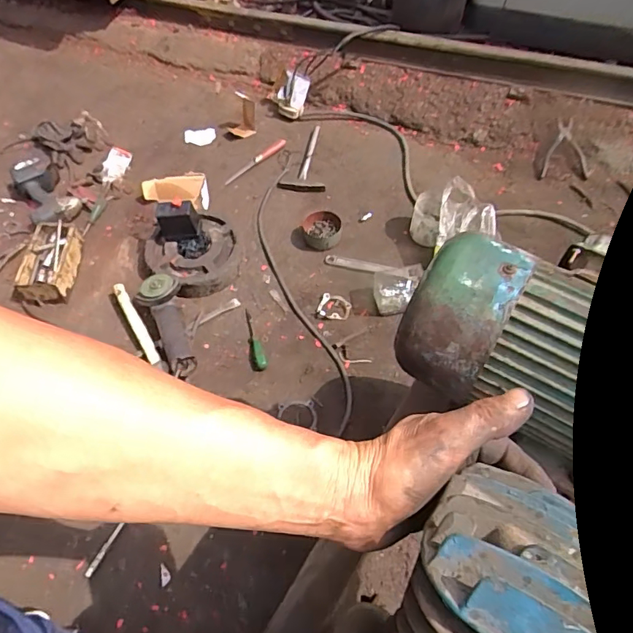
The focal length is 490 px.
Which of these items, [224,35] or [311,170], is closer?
[311,170]

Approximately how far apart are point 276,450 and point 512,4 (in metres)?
2.150

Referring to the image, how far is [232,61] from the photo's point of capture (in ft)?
5.545

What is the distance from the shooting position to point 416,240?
4.289 feet

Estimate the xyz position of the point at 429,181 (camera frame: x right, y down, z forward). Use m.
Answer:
(0.360, -0.429, 1.548)

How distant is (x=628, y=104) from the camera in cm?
155.5

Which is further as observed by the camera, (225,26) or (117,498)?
(225,26)

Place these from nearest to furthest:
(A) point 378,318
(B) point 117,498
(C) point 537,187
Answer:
(B) point 117,498 < (A) point 378,318 < (C) point 537,187

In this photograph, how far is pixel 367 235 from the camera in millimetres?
1353

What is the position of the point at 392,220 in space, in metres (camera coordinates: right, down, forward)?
(0.212, -0.269, 1.361)

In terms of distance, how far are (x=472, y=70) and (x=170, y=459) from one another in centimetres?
176.4

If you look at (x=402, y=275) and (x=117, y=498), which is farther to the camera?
(x=402, y=275)

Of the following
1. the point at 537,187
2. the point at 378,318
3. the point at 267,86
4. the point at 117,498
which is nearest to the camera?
the point at 117,498

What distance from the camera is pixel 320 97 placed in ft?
5.312

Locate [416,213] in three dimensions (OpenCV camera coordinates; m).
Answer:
(0.269, -0.275, 1.303)

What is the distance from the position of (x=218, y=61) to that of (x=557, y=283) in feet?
5.290

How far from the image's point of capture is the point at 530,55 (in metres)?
1.647

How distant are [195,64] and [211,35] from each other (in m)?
0.131

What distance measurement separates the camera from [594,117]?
152.6cm

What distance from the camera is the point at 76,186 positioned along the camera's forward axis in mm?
1442

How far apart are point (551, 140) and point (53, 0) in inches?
75.83

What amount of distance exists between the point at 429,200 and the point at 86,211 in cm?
96.7

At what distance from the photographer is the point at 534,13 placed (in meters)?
1.919
